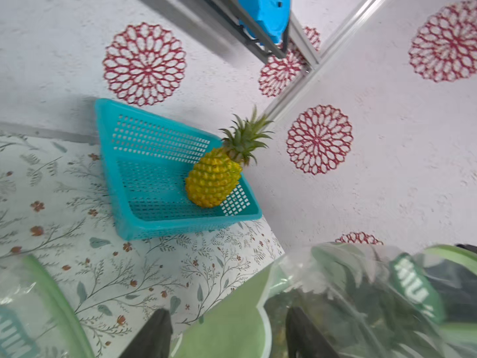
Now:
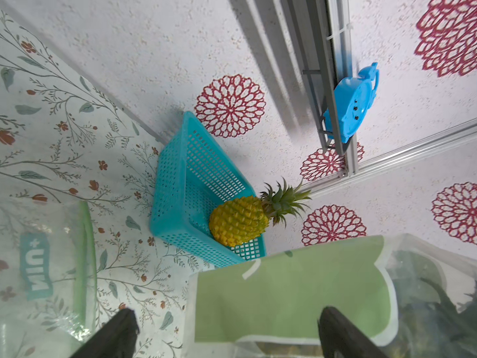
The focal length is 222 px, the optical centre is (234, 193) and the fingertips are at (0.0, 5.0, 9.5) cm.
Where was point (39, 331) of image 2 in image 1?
out of view
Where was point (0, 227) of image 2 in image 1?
out of view
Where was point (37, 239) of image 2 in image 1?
out of view
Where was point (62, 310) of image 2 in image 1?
[58, 356]
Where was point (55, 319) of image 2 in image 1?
out of view
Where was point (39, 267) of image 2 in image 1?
[14, 336]
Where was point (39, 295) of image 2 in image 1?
out of view
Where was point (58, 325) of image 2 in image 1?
out of view
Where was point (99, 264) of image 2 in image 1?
[77, 299]
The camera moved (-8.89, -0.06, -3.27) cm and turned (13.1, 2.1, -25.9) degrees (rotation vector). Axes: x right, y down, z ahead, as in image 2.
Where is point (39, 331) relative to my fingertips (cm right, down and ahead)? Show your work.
Match in image 1: out of view, so can't triangulate
Depth: about 22.0 cm
Right of the camera: about -19.4 cm
Down from the camera: about 12.9 cm
Offset = (right, down, depth) - fingertips = (-19.4, 12.9, 22.0) - (0.0, 5.0, 9.5) = (-19.4, 7.9, 12.5) cm
Is that point where the fingertips would close? no
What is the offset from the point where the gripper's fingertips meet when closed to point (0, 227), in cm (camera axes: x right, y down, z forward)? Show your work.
Match in image 1: out of view, so can't triangulate
Depth: about 22.2 cm
Right of the camera: about -23.4 cm
Down from the camera: about 3.2 cm
Offset = (right, down, depth) - fingertips = (-23.4, 3.2, 22.2) - (0.0, 5.0, 9.5) = (-23.4, -1.8, 12.7) cm
Is that point where the fingertips would close? no
